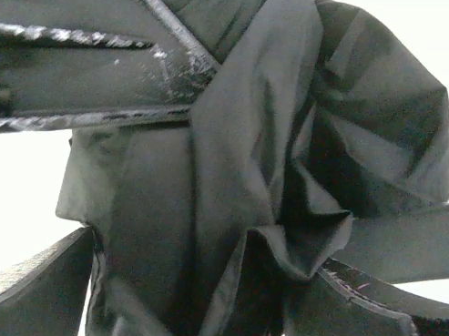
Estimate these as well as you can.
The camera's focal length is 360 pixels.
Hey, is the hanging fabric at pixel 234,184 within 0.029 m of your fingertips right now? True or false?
False.
